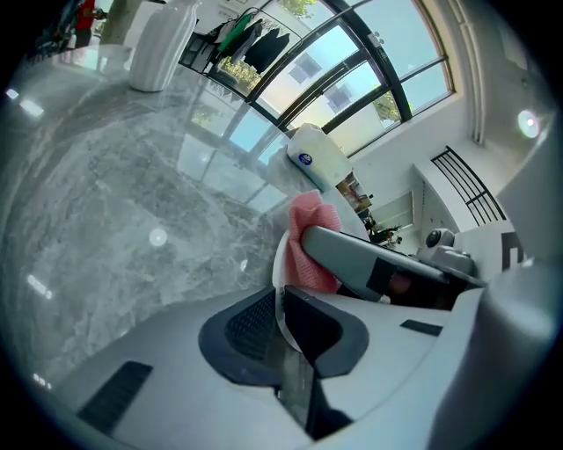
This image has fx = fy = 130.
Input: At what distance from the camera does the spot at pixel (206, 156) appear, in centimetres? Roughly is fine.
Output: 12 centimetres
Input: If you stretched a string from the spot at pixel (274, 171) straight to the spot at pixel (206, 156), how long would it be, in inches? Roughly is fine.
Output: 4 inches
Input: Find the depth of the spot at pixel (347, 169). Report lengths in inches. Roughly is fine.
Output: 11 inches
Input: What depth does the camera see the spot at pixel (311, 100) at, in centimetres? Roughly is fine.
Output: 199 centimetres
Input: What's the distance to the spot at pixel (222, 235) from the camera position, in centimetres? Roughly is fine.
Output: 10 centimetres
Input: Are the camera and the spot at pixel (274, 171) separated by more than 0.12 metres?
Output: yep
